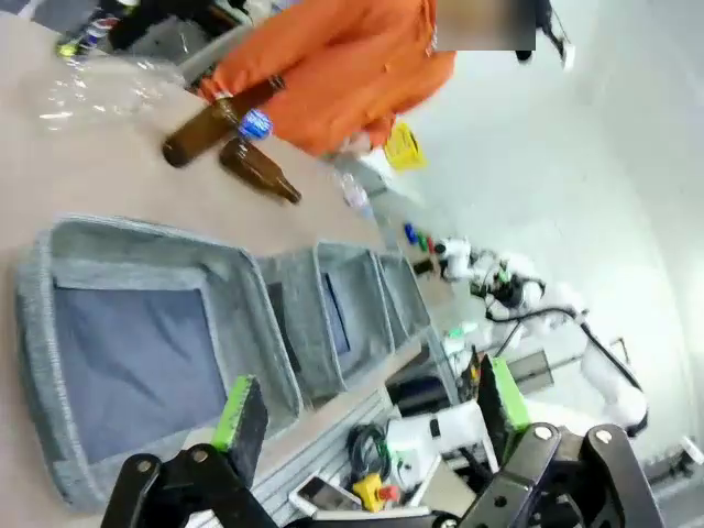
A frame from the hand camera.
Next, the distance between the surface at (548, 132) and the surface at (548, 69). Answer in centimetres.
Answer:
~60.6 cm
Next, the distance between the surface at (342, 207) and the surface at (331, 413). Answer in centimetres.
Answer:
~58.9 cm
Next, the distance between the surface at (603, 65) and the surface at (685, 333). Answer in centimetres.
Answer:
~235.1 cm
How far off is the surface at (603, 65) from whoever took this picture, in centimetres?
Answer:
239.9 cm, roughly.
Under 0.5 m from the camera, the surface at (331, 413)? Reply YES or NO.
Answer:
NO
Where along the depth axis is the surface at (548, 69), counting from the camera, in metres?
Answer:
Estimated at 2.880 m.
